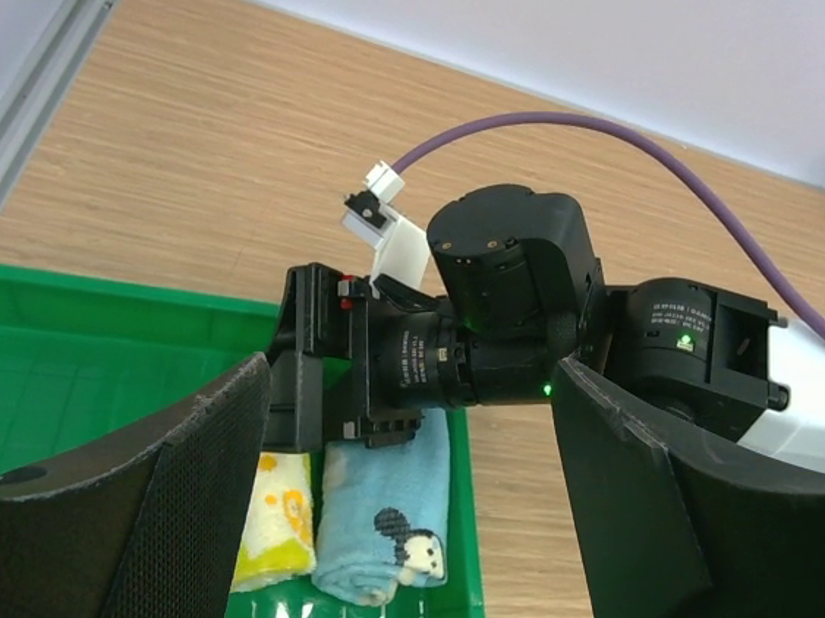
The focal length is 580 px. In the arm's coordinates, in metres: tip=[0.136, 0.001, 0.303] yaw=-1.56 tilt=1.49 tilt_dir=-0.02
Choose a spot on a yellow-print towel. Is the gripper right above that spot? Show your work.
Yellow-print towel: pixel (276, 551)
Spot straight below the gripper: (286, 555)
Error right in the picture ≈ -0.007 m
Error up in the picture ≈ 0.002 m
Picture right, in the arm's axes = (cos(yaw), sin(yaw)) = (cos(-1.56), sin(-1.56)) = (0.011, -1.000)
Picture up, in the arm's axes = (-sin(yaw), cos(yaw)) = (1.000, 0.011)
Move = error right · picture right + error up · picture up = -0.007 · (0.011, -1.000) + 0.002 · (1.000, 0.011) = (0.002, 0.007) m
New position = tip + move = (0.136, 0.001) + (0.002, 0.007) = (0.138, 0.008) m
Length of the move = √(0.002² + 0.007²) = 0.007 m
Lined up (within 0.02 m)? 0.007 < 0.02, so yes
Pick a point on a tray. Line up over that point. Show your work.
Tray: pixel (68, 358)
Spot straight below the gripper: (286, 555)
Error right in the picture ≈ -0.162 m
Error up in the picture ≈ 0.130 m
Picture right, in the arm's axes = (cos(yaw), sin(yaw)) = (cos(-1.56), sin(-1.56)) = (0.011, -1.000)
Picture up, in the arm's axes = (-sin(yaw), cos(yaw)) = (1.000, 0.011)
Move = error right · picture right + error up · picture up = -0.162 · (0.011, -1.000) + 0.130 · (1.000, 0.011) = (0.128, 0.163) m
New position = tip + move = (0.136, 0.001) + (0.128, 0.163) = (0.264, 0.164) m
Length of the move = √(0.128² + 0.163²) = 0.207 m
Already lined up (within 0.02 m)? 0.207 ≥ 0.02, so no
